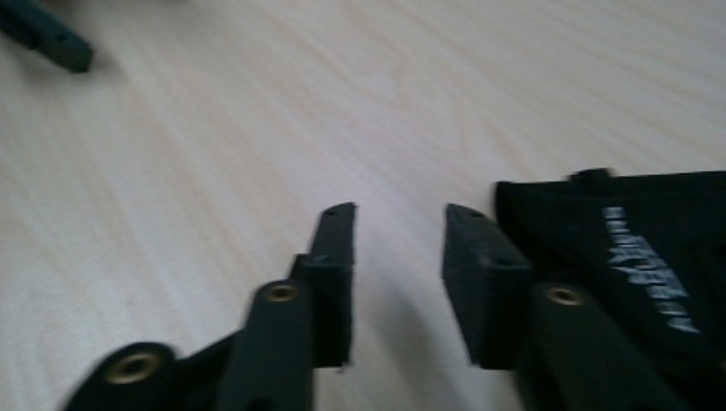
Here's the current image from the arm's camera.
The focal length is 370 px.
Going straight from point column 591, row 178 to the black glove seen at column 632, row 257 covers 37 mm.
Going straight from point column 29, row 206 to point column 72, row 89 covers 68 mm.
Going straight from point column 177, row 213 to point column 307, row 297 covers 101 mm.
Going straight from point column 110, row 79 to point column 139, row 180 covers 71 mm.
